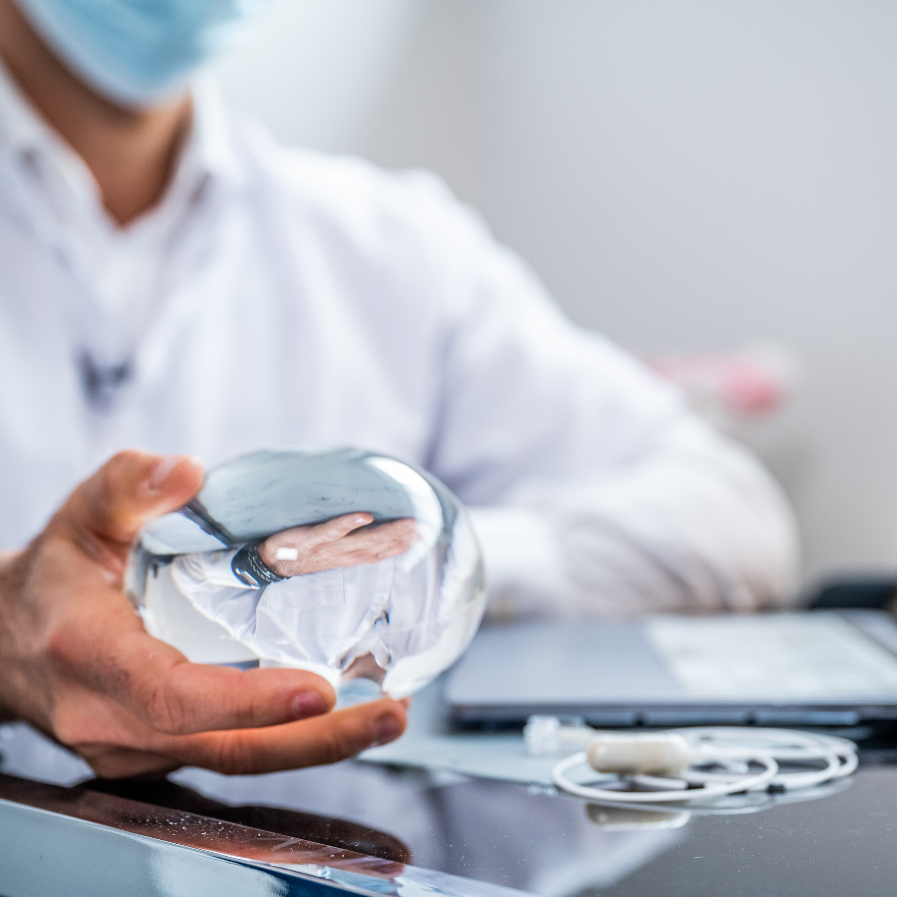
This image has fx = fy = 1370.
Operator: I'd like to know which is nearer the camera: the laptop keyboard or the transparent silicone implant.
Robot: The transparent silicone implant is the nearer one.
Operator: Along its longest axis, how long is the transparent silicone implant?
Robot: I'd put the transparent silicone implant at 11.5 cm.
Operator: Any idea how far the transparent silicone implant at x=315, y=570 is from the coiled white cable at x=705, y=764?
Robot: Around 16.0 cm.
